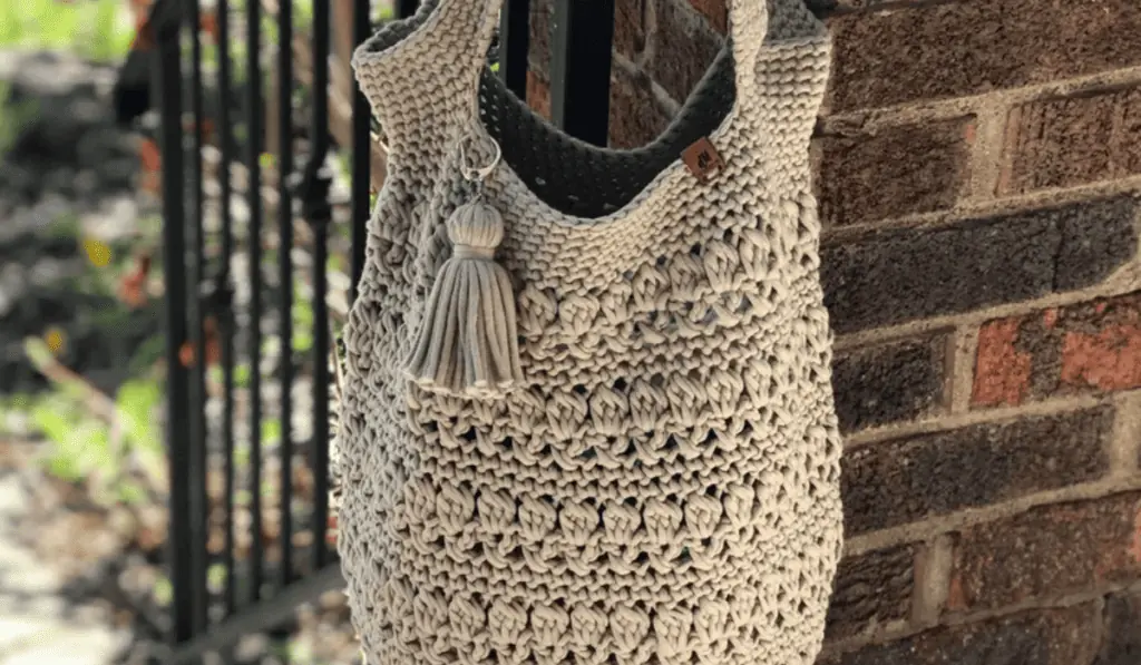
<question>From end to end, how long is the tassel at pixel (469, 314) in meters?</question>
<answer>0.12m</answer>
<question>length the weathered brick at pixel (971, 468) please
(Unit: meters)</question>
<answer>0.19m</answer>
<question>Camera distance of the vertical metal bar at pixel (320, 398) in meters?</question>
<answer>2.46m</answer>
<question>What distance is the weathered brick at pixel (971, 468) from the camera at in meters?</question>
<answer>1.94m</answer>
